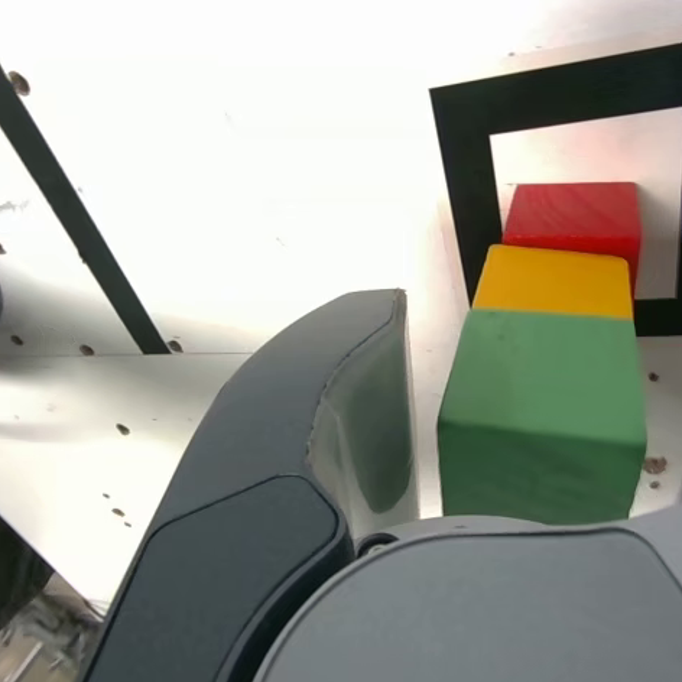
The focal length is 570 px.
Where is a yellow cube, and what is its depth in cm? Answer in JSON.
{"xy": [523, 278], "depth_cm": 15.6}
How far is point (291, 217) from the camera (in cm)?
23.4
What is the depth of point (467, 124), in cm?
19.3
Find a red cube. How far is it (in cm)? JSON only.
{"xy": [584, 217], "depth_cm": 17.5}
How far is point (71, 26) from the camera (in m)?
0.21
